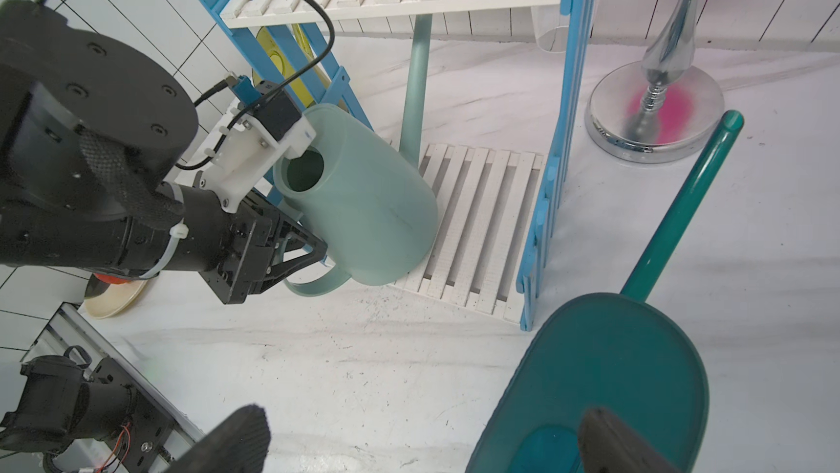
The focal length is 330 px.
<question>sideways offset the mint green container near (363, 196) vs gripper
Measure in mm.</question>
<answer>left 57mm</answer>
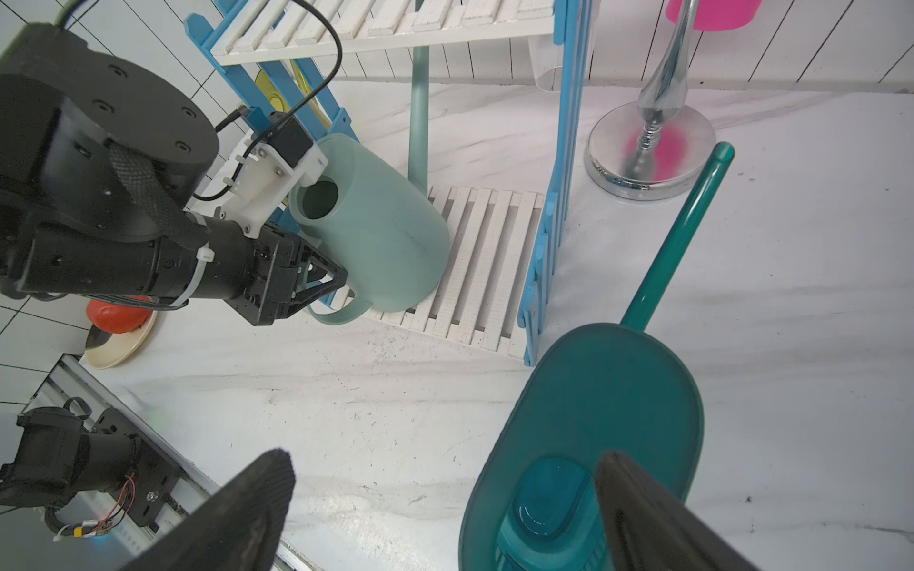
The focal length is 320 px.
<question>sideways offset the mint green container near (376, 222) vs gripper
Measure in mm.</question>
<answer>left 67mm</answer>
